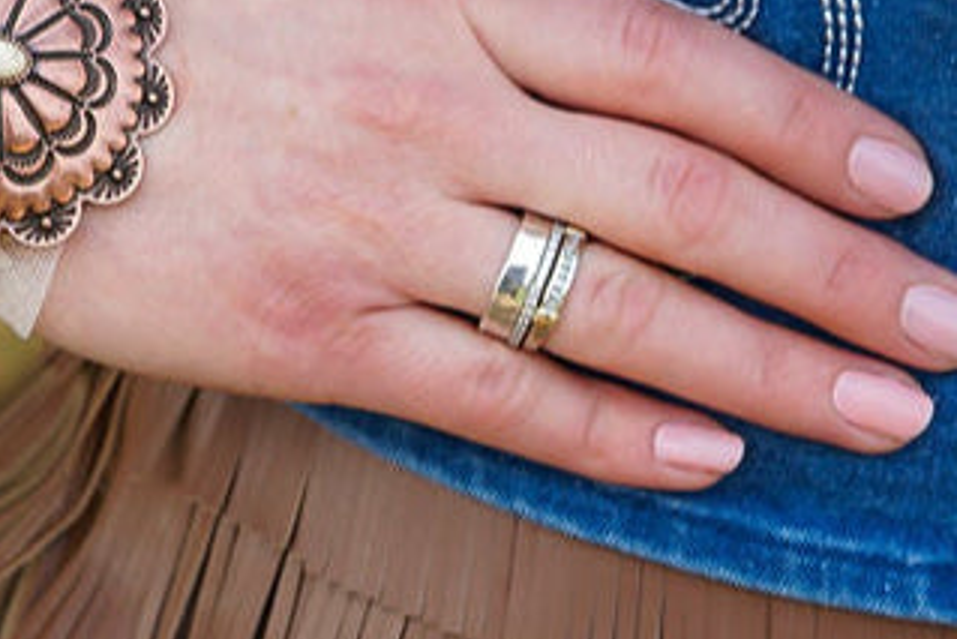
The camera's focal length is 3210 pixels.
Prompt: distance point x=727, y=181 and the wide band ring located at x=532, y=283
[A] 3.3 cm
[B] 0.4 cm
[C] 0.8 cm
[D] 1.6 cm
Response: A

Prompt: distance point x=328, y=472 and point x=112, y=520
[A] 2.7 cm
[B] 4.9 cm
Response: B

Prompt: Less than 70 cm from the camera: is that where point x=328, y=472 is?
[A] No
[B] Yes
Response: B

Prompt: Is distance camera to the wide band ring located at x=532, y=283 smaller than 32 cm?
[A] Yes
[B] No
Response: B

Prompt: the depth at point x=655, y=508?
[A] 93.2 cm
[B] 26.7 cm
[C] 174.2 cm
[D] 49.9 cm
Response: D

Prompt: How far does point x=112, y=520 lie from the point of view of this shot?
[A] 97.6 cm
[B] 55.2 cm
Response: B

